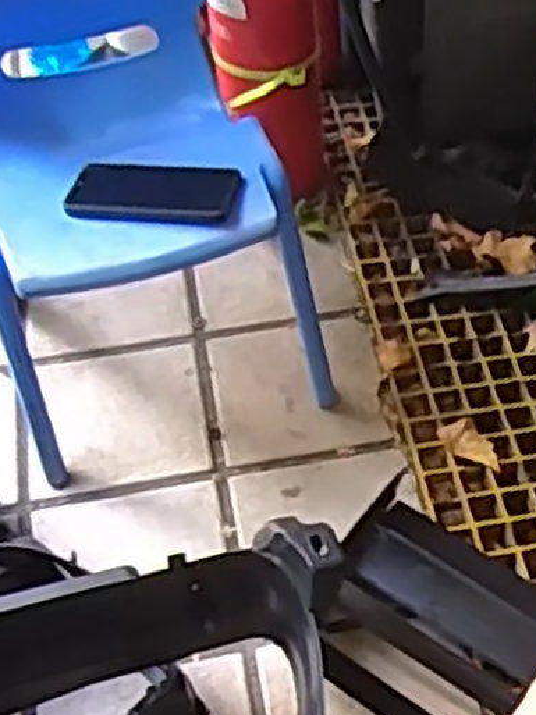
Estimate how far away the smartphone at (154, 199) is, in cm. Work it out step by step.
Edge pixels: (69, 189), (240, 200)
True span parallel to the image plane ≈ 16.8 cm
Apparent span = sqrt((240 - 69)^2 + (200 - 189)^2) = 171 px
Focal length ≈ 1060 px
Distance from the camera = focal length * true span / apparent span = 1060 * 16.8 / 171 = 104.1 cm
